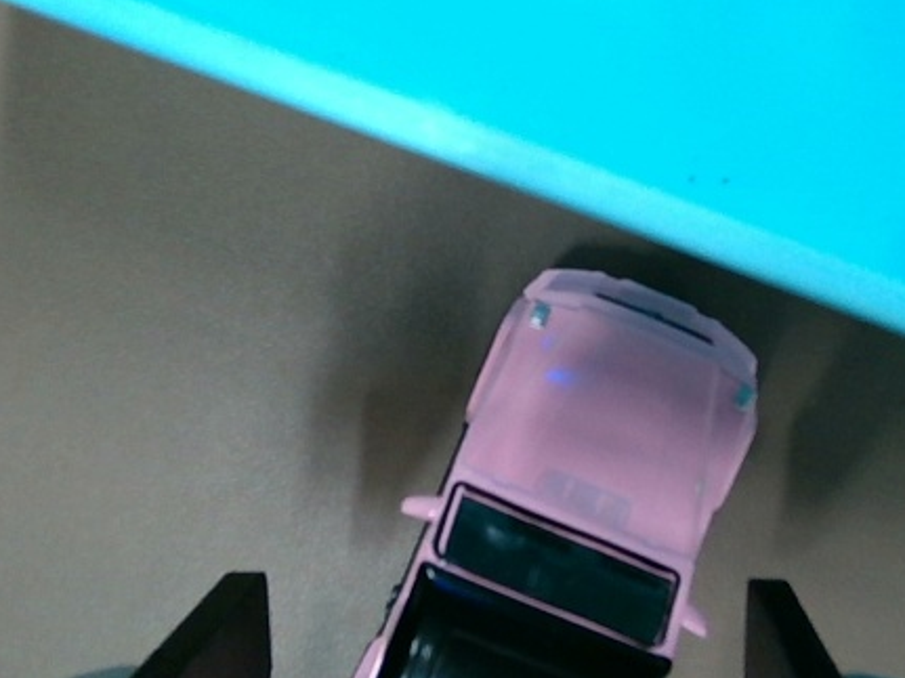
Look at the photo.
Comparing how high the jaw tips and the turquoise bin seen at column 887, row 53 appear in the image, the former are lower.
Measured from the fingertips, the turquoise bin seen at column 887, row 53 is 5 in away.
